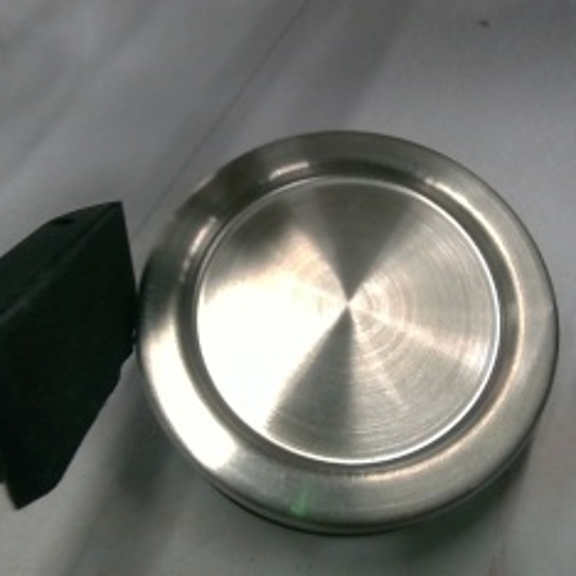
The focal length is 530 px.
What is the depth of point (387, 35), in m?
0.142
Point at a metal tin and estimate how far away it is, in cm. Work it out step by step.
Pixel: (350, 328)
Edges: (141, 332), (555, 332)
Size in pixels = 555 - 141 = 414 px
Actual size ≈ 6.8 cm
Depth = focal length · actual size / size in pixels = 530 · 6.8 / 414 = 8.7 cm
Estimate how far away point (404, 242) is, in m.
0.098
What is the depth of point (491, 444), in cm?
8.4
